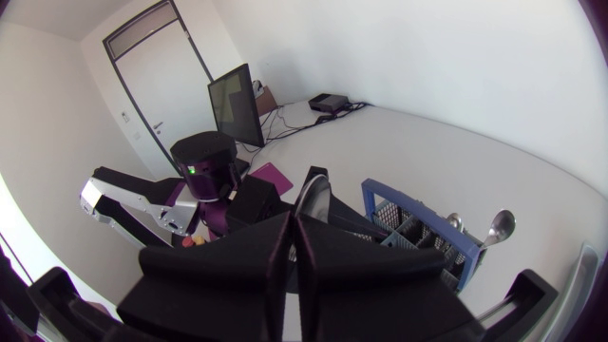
depth offset the surface at [258, 34] relative to the surface at [283, 169]: 0.77 metres
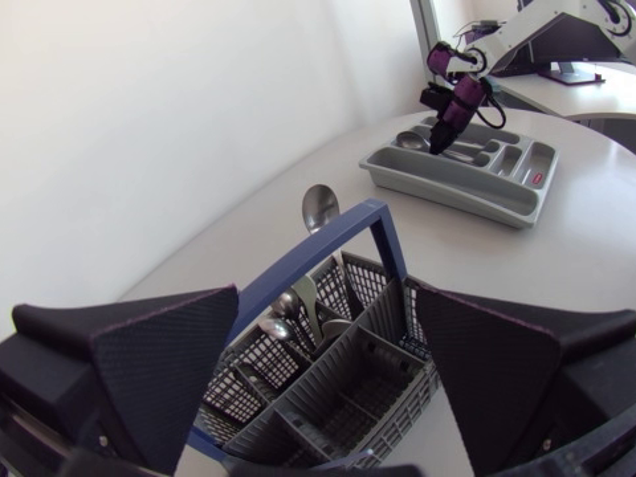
depth offset the surface at [337, 64] relative to the surface at [195, 383]: 0.74 metres
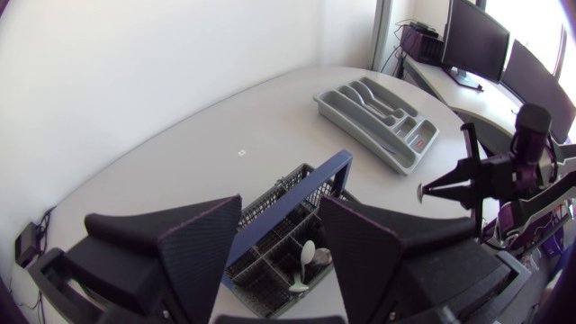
depth offset the surface at [218, 149] relative to the surface at [352, 227]: 0.47 metres
